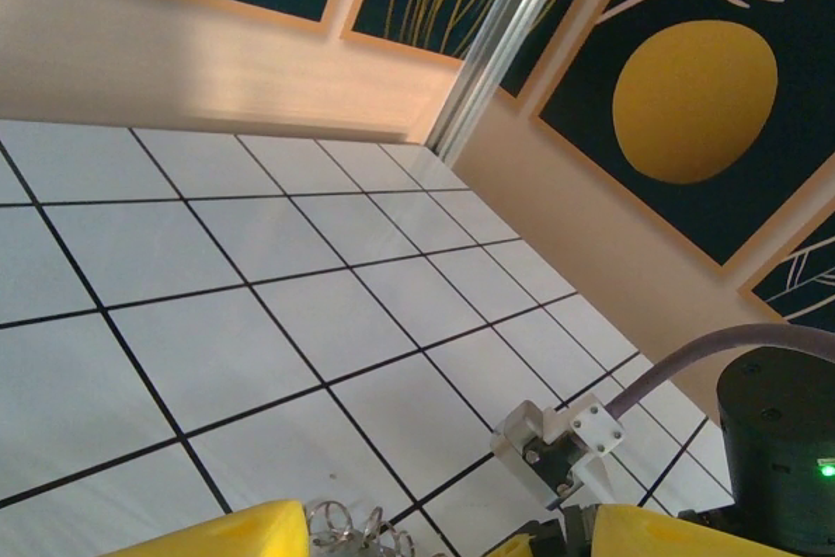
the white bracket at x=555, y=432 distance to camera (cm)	23.5
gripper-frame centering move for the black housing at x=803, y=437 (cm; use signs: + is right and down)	[12.2, 4.5]
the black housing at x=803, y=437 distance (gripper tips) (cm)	15.4
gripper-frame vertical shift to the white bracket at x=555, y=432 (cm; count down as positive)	7.2
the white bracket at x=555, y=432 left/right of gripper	right
